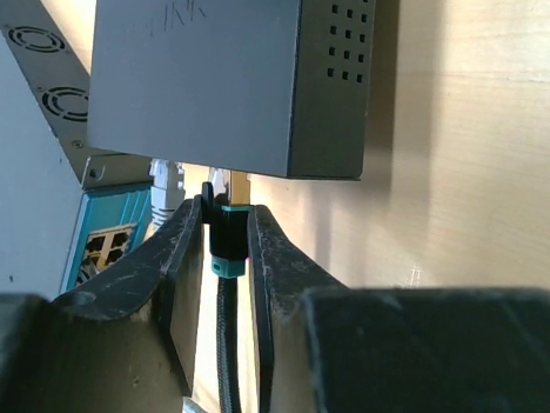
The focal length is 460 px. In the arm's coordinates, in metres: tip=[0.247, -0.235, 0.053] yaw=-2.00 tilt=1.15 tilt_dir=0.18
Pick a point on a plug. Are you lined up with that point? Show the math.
Plug: at (228, 255)
Going straight down, the gripper lands at: (302, 200)
Offset right in the picture ~ 0.018 m, after correcting for the viewing angle (in raw pixels, the point is left of the landing spot)
Offset up in the picture ~ -0.009 m
Picture right, in the arm's axes = (cos(yaw), sin(yaw)) = (cos(-2.00), sin(-2.00)) = (-0.416, -0.909)
Picture up, in the arm's axes = (-sin(yaw), cos(yaw)) = (0.909, -0.416)
Move = offset right * picture right + offset up * picture up = 0.018 * (-0.416, -0.909) + (-0.009) * (0.909, -0.416) = (-0.016, -0.013) m
New position = tip + move = (0.247, -0.235) + (-0.016, -0.013) = (0.231, -0.248) m
Length of the move = sqrt((-0.016)**2 + (-0.013)**2) = 0.021 m
Lined up (within 0.02 m)? 0.021 >= 0.02, so no
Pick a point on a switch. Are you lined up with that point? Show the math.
Switch: at (220, 37)
Going straight down, the gripper lands at: (302, 200)
Offset right in the picture ~ 0.014 m, after correcting for the viewing angle (in raw pixels, the point is left of the landing spot)
Offset up in the picture ~ 0.051 m
Picture right, in the arm's axes = (cos(yaw), sin(yaw)) = (cos(-2.00), sin(-2.00)) = (-0.416, -0.909)
Picture up, in the arm's axes = (-sin(yaw), cos(yaw)) = (0.909, -0.416)
Move = offset right * picture right + offset up * picture up = 0.014 * (-0.416, -0.909) + 0.051 * (0.909, -0.416) = (0.041, -0.034) m
New position = tip + move = (0.247, -0.235) + (0.041, -0.034) = (0.288, -0.269) m
Length of the move = sqrt(0.041**2 + (-0.034)**2) = 0.053 m
Lined up (within 0.02 m)? 0.053 >= 0.02, so no
